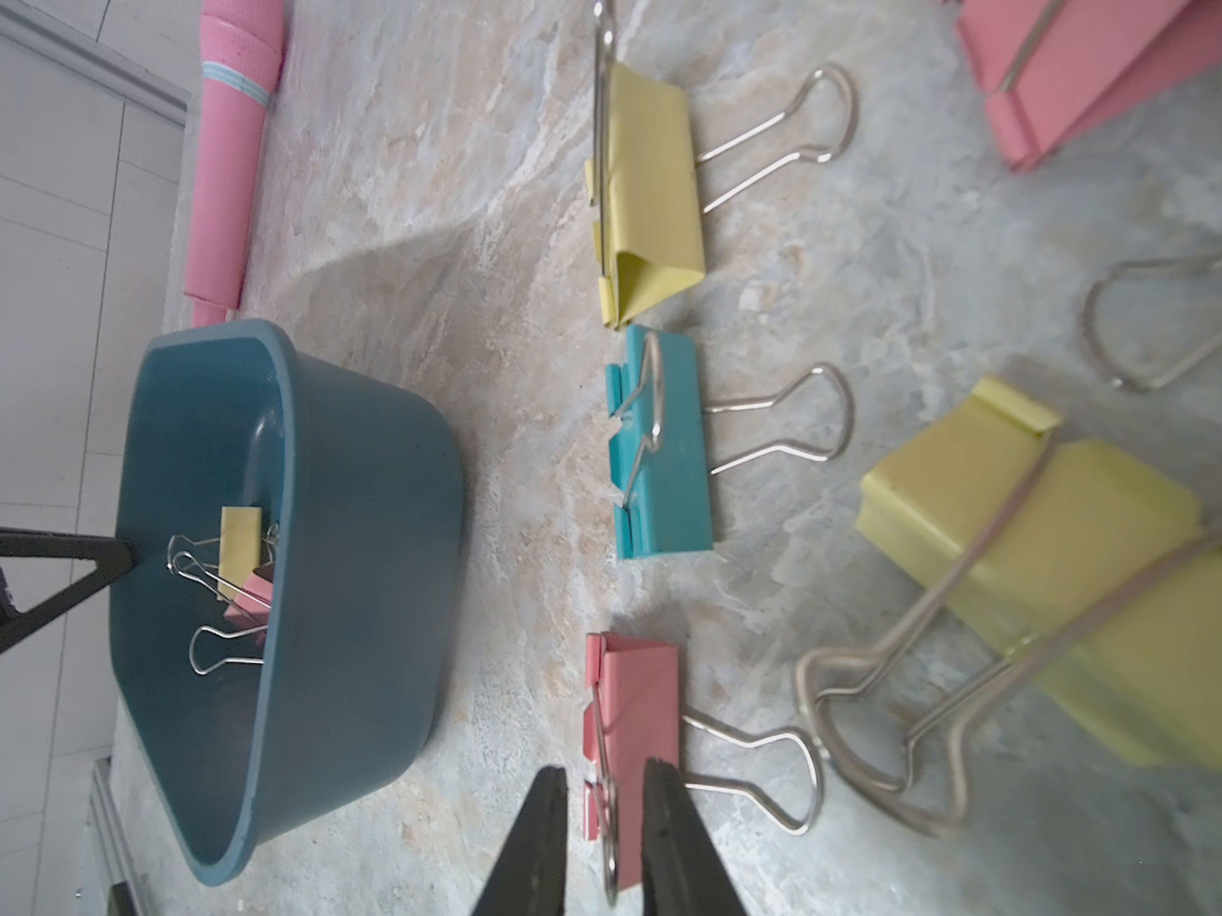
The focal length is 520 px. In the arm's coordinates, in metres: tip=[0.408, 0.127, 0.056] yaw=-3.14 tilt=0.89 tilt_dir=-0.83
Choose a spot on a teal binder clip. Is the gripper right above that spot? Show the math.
Teal binder clip: pixel (659, 454)
Where the gripper would land: (713, 735)
Offset right in the picture ≈ -0.001 m
Offset up in the picture ≈ 0.062 m
Picture right, in the arm's axes = (cos(yaw), sin(yaw)) = (cos(-3.14), sin(-3.14)) = (-1.000, -0.002)
Picture up, in the arm's axes = (-sin(yaw), cos(yaw)) = (0.002, -1.000)
Move = offset right × picture right + offset up × picture up = -0.001 × (-1.000, -0.002) + 0.062 × (0.002, -1.000) = (0.001, -0.062) m
New position = tip + move = (0.408, 0.127) + (0.001, -0.062) = (0.409, 0.065) m
Length of the move = √(0.001² + (-0.062)²) = 0.062 m
Lined up (within 0.02 m)? 0.062 ≥ 0.02, so no
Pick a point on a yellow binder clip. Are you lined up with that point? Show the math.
Yellow binder clip: pixel (638, 171)
Where the gripper would land: (713, 735)
Offset right in the picture ≈ -0.002 m
Offset up in the picture ≈ 0.126 m
Picture right, in the arm's axes = (cos(yaw), sin(yaw)) = (cos(-3.14), sin(-3.14)) = (-1.000, -0.002)
Picture up, in the arm's axes = (-sin(yaw), cos(yaw)) = (0.002, -1.000)
Move = offset right × picture right + offset up × picture up = -0.002 × (-1.000, -0.002) + 0.126 × (0.002, -1.000) = (0.002, -0.126) m
New position = tip + move = (0.408, 0.127) + (0.002, -0.126) = (0.410, 0.001) m
Length of the move = √(0.002² + (-0.126)²) = 0.126 m
Lined up (within 0.02 m)? 0.126 ≥ 0.02, so no
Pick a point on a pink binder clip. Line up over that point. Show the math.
Pink binder clip: pixel (1066, 59)
Where the gripper would land: (713, 735)
Offset right in the picture ≈ 0.074 m
Offset up in the picture ≈ 0.112 m
Picture right, in the arm's axes = (cos(yaw), sin(yaw)) = (cos(-3.14), sin(-3.14)) = (-1.000, -0.002)
Picture up, in the arm's axes = (-sin(yaw), cos(yaw)) = (0.002, -1.000)
Move = offset right × picture right + offset up × picture up = 0.074 × (-1.000, -0.002) + 0.112 × (0.002, -1.000) = (-0.074, -0.112) m
New position = tip + move = (0.408, 0.127) + (-0.074, -0.112) = (0.334, 0.015) m
Length of the move = √((-0.074)² + (-0.112)²) = 0.134 m
Lined up before moving (within 0.02 m)? 0.134 ≥ 0.02, so no
